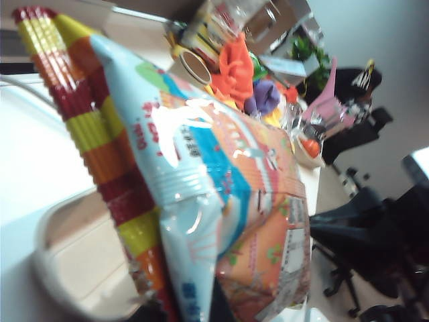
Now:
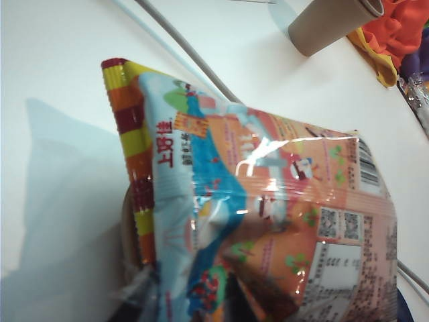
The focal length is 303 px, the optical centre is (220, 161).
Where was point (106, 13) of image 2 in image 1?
[6, 102]
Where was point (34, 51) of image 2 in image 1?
out of view
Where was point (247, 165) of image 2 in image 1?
moved
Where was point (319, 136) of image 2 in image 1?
moved
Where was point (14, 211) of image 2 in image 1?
out of view
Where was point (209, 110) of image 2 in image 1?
moved
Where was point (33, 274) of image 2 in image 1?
out of view
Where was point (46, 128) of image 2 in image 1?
out of view
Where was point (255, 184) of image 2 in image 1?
moved
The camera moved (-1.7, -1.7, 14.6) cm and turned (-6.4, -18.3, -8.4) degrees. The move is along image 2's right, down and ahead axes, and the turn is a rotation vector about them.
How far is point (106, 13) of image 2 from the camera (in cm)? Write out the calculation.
In image 1: (6, 102)
Lens distortion: small
Without the rotation = (6, 102) rotated by (6.4, 18.3, 8.4) degrees = (135, 56)
Disparity in y = 56 - 13 = 43 px
Pixels from centre = 56 - 161 = -105 px
Depth = (focal length * move down - pixels from centre * move ahead) / disparity = (303 * (-1.7) - (-105) * 14.6) / 43 = (-515.1 - (-1533)) / 43 = 1017.9 / 43 = 23.7 cm
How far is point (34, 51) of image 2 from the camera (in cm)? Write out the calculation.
In image 1: out of view, so can't triangulate
Estimated depth ≈ 18.8 cm
